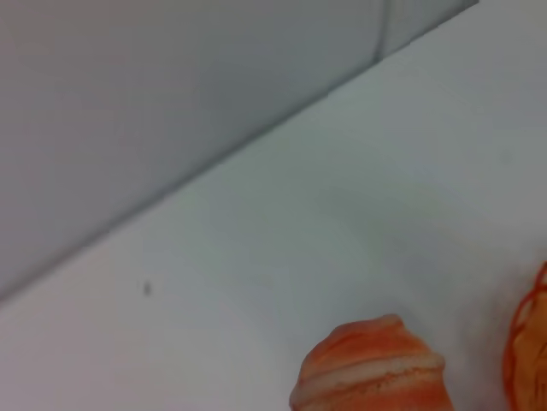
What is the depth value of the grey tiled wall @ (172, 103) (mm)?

Around 374 mm.

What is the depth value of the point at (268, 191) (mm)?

Around 429 mm.

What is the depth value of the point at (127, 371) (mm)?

Around 346 mm.

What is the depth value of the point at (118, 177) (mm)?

Around 383 mm.

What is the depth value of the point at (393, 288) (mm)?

Around 367 mm.

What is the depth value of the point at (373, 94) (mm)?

Around 492 mm.

